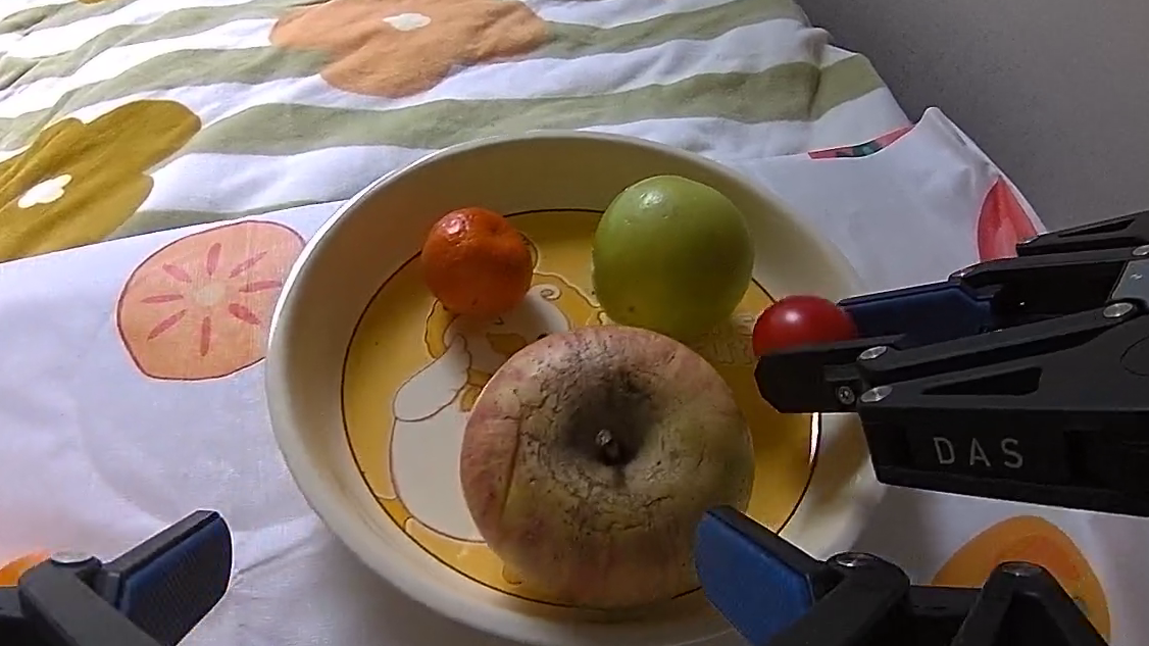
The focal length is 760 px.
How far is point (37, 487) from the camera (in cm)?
23.2
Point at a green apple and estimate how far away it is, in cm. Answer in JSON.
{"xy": [671, 252], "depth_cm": 22.8}
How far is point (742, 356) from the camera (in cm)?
25.3
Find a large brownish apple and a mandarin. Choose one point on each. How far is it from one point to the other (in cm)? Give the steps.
Large brownish apple: at (602, 465), depth ≈ 16.8 cm
Mandarin: at (478, 260), depth ≈ 24.5 cm
Offset in the image plane ≈ 6.0 cm
Depth offset = 24.5 − 16.8 = 7.7 cm
Distance = √(offset in the image plane² + depth offset²) = √(6.0² + 7.7²) = 9.8 cm
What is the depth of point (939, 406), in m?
0.120
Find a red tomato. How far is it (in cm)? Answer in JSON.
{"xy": [801, 325], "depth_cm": 19.7}
